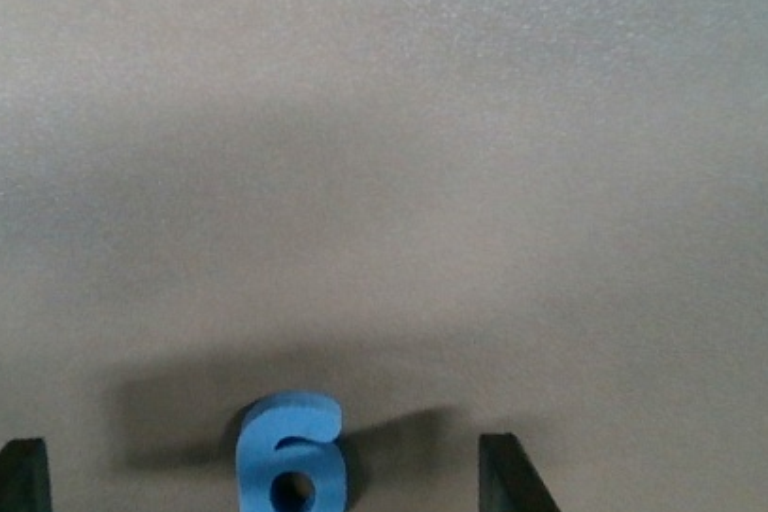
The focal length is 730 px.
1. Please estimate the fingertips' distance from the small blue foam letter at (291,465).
Something like 0.008 m.
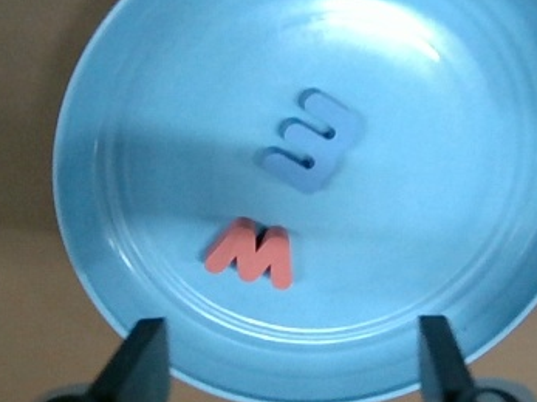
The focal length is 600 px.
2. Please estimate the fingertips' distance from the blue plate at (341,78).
Something like 0.098 m.
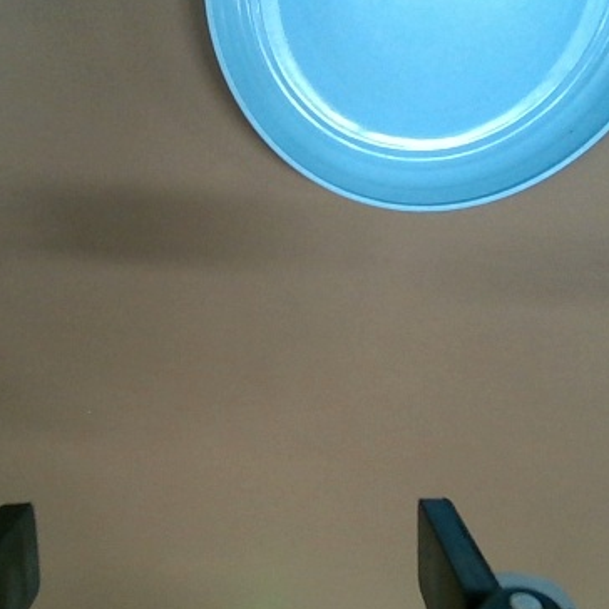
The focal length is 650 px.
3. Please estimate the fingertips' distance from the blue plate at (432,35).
Something like 0.222 m.
